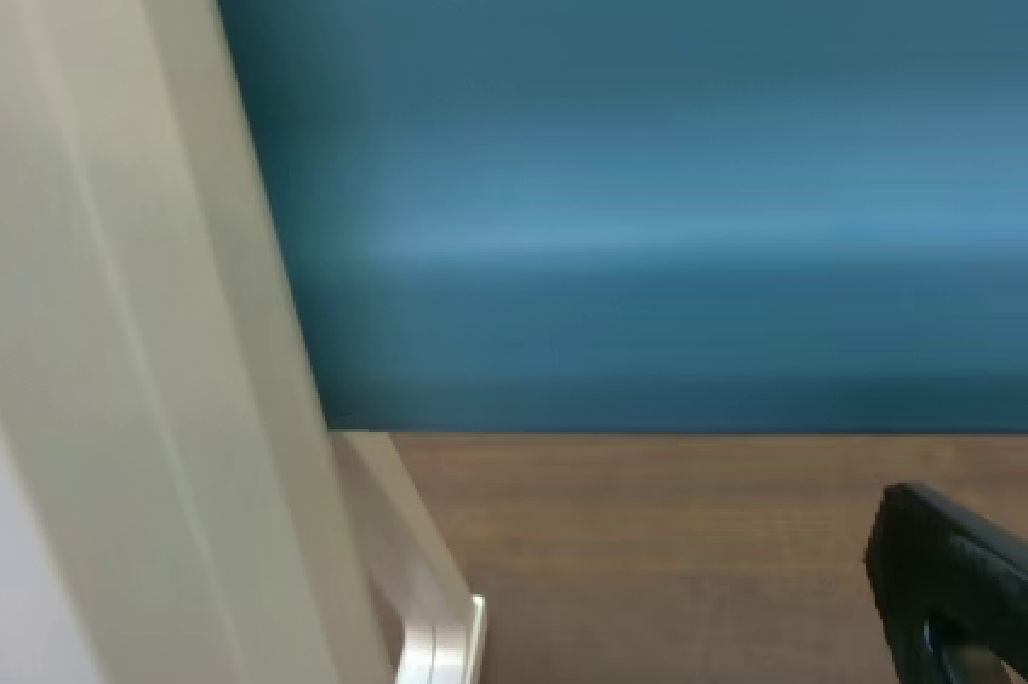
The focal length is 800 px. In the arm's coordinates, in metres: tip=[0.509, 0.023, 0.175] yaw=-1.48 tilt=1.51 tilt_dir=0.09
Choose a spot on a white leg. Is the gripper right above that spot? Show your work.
White leg: at (66, 297)
Where the gripper would land: (521, 495)
Gap right in the image: about -0.023 m
Gap up in the image: about -0.027 m, after correcting for the viewing angle (in raw pixels, the point is above the landing spot)
Image right, in the arm's axes = (cos(yaw), sin(yaw)) = (cos(-1.48), sin(-1.48)) = (0.091, -0.996)
Image up, in the arm's axes = (-sin(yaw), cos(yaw)) = (0.996, 0.091)
Move = gap right * image right + gap up * image up = -0.023 * (0.091, -0.996) + (-0.027) * (0.996, 0.091) = (-0.029, 0.020) m
Goal = tip + move = (0.509, 0.023) + (-0.029, 0.020) = (0.480, 0.043) m
Distance to move = sqrt((-0.029)^2 + 0.020^2) = 0.035 m
Lined up (within 0.02 m)? 0.035 >= 0.02, so no
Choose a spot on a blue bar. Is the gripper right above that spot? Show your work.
Blue bar: at (767, 100)
Where the gripper would land: (521, 495)
Gap right in the image: about 0.028 m
Gap up in the image: about -0.004 m
Image right, in the arm's axes = (cos(yaw), sin(yaw)) = (cos(-1.48), sin(-1.48)) = (0.091, -0.996)
Image up, in the arm's axes = (-sin(yaw), cos(yaw)) = (0.996, 0.091)
Move = gap right * image right + gap up * image up = 0.028 * (0.091, -0.996) + (-0.004) * (0.996, 0.091) = (-0.001, -0.028) m
Goal = tip + move = (0.509, 0.023) + (-0.001, -0.028) = (0.508, -0.005) m
Distance to move = sqrt((-0.001)^2 + (-0.028)^2) = 0.028 m
Lined up (within 0.02 m)? 0.028 >= 0.02, so no
